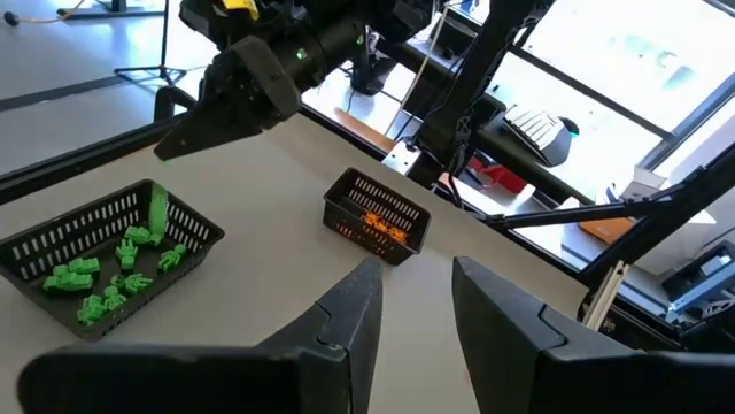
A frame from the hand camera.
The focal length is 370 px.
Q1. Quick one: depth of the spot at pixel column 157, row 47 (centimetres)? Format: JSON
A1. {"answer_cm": 238.5}

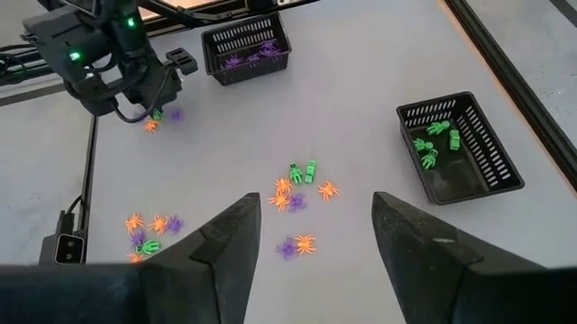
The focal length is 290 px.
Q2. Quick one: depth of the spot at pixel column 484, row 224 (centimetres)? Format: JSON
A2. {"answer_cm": 40.3}

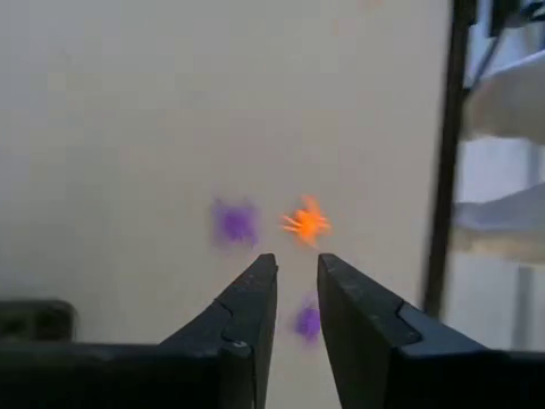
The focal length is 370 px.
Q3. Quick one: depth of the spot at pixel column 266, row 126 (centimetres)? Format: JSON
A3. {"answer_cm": 22.5}

